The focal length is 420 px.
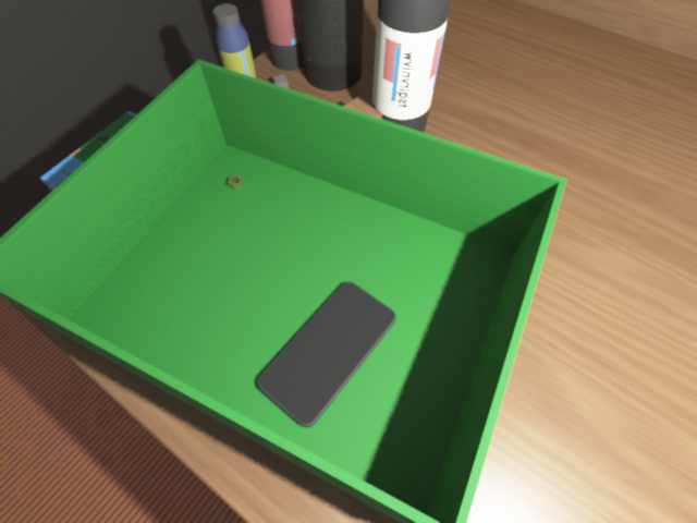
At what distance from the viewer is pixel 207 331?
16.66 inches

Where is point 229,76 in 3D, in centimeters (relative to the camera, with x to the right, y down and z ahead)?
(-12.9, -20.0, 45.6)

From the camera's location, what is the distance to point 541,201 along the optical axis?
15.64 inches

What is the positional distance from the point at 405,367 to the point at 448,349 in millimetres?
47

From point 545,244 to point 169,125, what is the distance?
0.394 m

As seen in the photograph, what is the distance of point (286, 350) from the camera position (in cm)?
40.5

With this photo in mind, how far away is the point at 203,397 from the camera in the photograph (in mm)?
275

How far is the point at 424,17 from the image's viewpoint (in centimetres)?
42.4

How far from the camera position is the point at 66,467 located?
3.209ft

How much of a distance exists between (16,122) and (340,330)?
75.2 cm

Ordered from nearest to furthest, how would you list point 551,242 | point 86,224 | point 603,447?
point 603,447
point 86,224
point 551,242

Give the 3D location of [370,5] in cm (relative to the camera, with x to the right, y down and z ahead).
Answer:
(3.9, -45.1, 74.2)

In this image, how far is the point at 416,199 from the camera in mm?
476

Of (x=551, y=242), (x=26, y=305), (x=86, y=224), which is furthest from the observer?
(x=551, y=242)

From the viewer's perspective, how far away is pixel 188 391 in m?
0.277

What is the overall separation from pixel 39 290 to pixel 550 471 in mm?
482

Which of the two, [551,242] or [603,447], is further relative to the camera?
[551,242]

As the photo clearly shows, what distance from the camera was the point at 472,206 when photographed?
44.5 cm

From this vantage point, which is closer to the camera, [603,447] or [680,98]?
[603,447]

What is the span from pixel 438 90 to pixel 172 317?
0.480 meters

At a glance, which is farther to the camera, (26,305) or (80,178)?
(80,178)

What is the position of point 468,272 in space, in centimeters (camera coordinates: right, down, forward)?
(13.1, 1.2, 45.8)

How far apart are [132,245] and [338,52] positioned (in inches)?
14.33
